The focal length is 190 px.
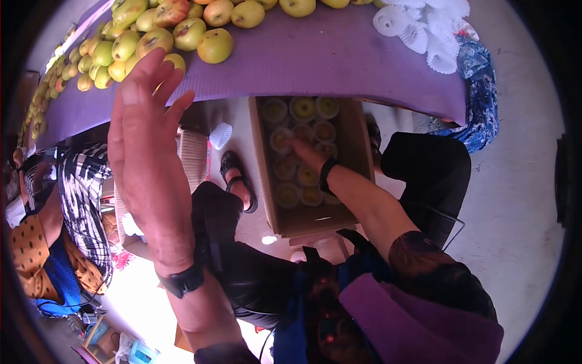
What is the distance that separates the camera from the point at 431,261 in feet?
0.49

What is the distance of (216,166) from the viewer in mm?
680

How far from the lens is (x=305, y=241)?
69.7 cm

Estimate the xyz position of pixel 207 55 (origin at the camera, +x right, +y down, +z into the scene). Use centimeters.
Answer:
(-12.0, -19.1, 22.0)

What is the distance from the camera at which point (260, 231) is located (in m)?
0.71

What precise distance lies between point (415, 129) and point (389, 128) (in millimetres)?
157

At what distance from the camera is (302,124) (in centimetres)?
60.3

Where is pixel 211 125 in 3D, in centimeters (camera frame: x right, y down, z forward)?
(-29.3, -21.6, 67.8)

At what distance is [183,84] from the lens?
24.8 centimetres

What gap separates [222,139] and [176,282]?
583mm

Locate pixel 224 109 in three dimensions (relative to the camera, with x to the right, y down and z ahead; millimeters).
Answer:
(-243, -285, 679)

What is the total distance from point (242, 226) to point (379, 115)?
29.42 inches

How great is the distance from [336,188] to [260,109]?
353 millimetres

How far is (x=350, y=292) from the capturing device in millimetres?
168

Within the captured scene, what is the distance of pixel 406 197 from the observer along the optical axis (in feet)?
1.15

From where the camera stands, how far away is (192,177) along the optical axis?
1.537ft
